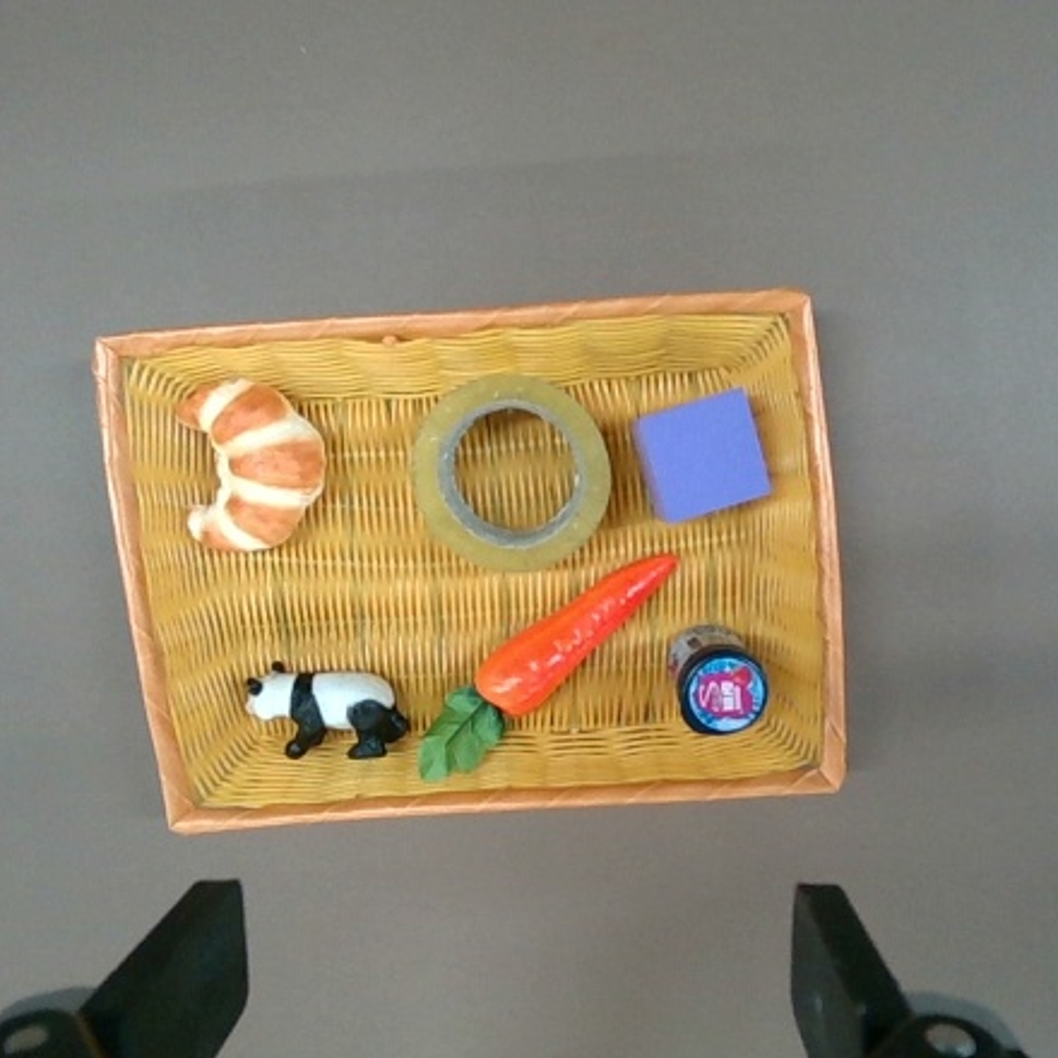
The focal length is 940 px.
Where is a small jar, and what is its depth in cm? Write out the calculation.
Location: (722, 684)
Edge pixels: (679, 690), (760, 666)
Apparent size = sqrt((760 - 679)**2 + (690 - 666)**2) = 84 px
Real size ~ 4.5 cm
Depth = focal length * real size / apparent size = 940 * 4.5 / 84 = 50.4 cm
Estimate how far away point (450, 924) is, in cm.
61.0
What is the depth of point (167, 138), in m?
0.555
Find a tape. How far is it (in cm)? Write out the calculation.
Location: (498, 547)
Edge pixels: (412, 473), (609, 473)
Apparent size = 609 - 412 = 197 px
Real size ~ 11.1 cm
Depth = focal length * real size / apparent size = 940 * 11.1 / 197 = 53.0 cm
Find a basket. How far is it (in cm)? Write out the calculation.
Location: (364, 590)
Edge pixels: (126, 586), (836, 537)
Apparent size = sqrt((836 - 126)**2 + (586 - 537)**2) = 712 px
Real size ~ 40.1 cm
Depth = focal length * real size / apparent size = 940 * 40.1 / 712 = 52.9 cm
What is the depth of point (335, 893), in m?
0.608
